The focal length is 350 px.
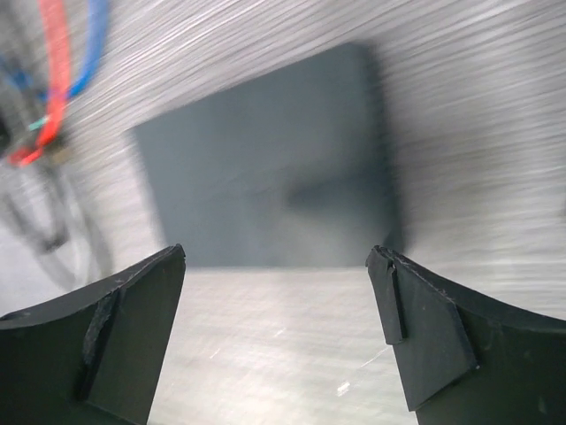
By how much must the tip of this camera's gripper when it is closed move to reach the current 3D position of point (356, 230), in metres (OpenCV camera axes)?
(0.037, -0.009, 0.012)

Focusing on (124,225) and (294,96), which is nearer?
(294,96)

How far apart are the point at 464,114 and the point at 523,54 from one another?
2.9 centimetres

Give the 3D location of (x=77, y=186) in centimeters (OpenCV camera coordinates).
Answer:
(-19.1, -2.4, 31.7)

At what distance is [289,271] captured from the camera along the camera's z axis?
21.9cm

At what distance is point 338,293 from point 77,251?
0.927 ft

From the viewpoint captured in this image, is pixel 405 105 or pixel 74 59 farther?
pixel 74 59

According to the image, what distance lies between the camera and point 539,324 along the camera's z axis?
0.066 m

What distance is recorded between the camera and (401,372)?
0.120 metres

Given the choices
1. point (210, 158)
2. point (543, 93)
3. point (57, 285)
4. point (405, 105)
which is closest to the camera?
point (543, 93)

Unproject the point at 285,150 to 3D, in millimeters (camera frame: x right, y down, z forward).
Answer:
(0, -30, 169)

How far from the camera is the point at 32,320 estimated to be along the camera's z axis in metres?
0.066

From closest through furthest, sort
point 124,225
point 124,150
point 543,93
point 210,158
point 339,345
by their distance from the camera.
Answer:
point 543,93
point 210,158
point 339,345
point 124,150
point 124,225

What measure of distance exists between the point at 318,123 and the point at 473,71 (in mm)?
67

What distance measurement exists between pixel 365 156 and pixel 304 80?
0.144 feet

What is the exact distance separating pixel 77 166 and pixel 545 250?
1.126 ft

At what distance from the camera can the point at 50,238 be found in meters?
0.372

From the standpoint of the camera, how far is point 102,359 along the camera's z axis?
0.272 feet

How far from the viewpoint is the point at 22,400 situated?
6.2 centimetres

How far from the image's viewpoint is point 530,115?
13.7 cm

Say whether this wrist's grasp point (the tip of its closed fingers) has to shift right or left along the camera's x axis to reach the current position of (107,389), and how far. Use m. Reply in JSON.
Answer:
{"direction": "left", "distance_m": 0.041}

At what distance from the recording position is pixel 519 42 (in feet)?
0.435

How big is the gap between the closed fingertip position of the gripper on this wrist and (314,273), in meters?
0.066

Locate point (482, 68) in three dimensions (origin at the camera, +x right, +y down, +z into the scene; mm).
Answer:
(81, -59, 141)

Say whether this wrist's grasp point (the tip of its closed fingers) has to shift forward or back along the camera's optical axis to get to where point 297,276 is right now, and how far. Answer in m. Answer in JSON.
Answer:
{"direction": "forward", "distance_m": 0.067}

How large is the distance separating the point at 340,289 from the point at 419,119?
0.103m

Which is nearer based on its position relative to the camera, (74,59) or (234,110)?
(234,110)
